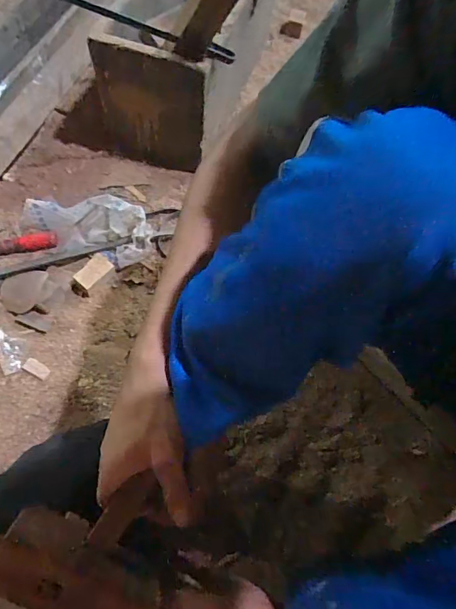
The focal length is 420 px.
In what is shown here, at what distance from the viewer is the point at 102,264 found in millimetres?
661

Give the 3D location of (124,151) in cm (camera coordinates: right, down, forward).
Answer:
(-19.9, -29.1, 79.6)

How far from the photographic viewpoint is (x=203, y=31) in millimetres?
590

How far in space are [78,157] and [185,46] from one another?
313 mm

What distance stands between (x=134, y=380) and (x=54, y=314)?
36.4cm

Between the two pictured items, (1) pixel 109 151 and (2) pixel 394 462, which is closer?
(2) pixel 394 462

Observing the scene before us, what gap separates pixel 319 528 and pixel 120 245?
0.507 m

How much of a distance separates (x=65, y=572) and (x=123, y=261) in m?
0.451

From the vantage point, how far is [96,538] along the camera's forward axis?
1.092 feet

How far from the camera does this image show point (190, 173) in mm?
775

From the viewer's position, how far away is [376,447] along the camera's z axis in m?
0.593

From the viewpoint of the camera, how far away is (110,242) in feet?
2.249

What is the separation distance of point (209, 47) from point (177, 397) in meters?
0.525

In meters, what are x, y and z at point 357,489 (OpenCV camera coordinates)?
(0.176, 0.251, 0.566)

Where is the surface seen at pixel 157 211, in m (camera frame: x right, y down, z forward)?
(-0.126, -0.166, 0.743)

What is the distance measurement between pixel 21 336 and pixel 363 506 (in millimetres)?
542

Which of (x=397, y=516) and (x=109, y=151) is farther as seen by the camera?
(x=109, y=151)

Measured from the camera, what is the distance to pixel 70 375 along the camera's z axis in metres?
0.606

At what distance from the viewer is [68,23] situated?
33.75 inches

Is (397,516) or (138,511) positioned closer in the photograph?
(138,511)

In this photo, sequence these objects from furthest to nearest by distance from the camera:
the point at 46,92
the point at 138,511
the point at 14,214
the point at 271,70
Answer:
the point at 271,70 → the point at 46,92 → the point at 14,214 → the point at 138,511

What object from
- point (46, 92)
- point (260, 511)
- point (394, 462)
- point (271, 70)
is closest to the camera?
point (260, 511)

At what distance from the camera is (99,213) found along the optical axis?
27.40 inches
